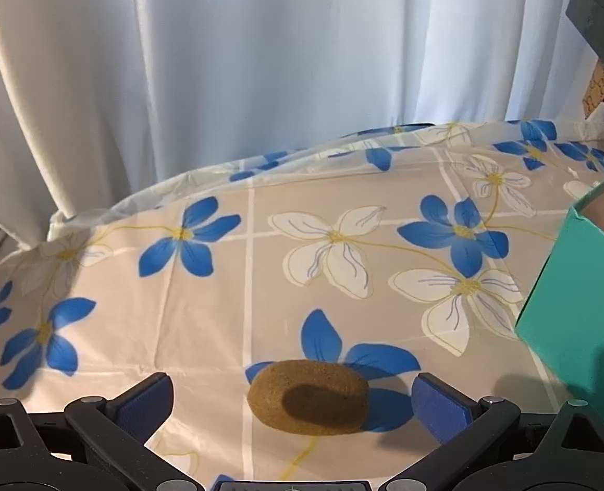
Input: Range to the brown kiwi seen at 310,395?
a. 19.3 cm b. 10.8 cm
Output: a
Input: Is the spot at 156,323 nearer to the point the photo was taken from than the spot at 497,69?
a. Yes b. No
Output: a
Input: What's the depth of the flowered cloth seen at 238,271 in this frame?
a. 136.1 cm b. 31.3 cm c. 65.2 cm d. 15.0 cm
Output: b
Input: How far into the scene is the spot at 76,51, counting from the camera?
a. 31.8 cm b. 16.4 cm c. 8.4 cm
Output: a
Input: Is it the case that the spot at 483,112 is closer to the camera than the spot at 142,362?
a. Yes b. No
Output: b
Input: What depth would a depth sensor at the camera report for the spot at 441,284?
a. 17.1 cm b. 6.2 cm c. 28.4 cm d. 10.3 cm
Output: c
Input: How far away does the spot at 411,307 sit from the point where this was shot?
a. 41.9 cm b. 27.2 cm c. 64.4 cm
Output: b
